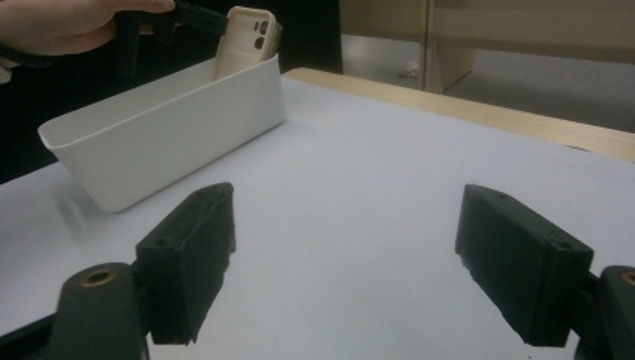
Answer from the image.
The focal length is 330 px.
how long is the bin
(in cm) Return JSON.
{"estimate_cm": 25.5}
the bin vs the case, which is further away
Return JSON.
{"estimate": "case"}
